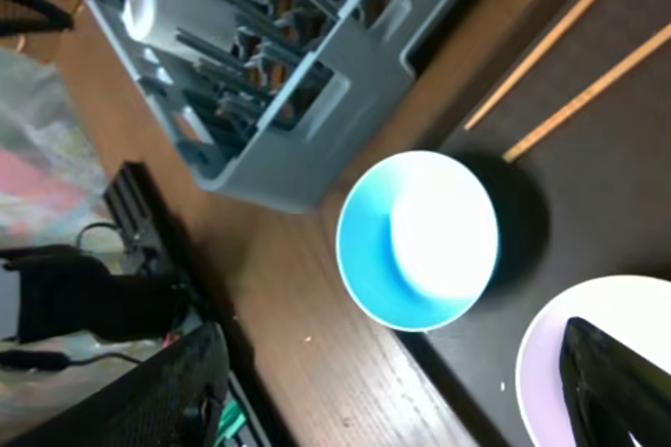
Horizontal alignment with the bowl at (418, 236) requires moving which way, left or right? Right.
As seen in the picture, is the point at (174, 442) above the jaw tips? No.
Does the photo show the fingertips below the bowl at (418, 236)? Yes.
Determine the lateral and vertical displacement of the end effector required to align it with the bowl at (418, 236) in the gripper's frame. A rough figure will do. Right 24mm / down 101mm.
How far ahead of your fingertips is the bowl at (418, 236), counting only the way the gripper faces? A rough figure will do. Around 229mm.
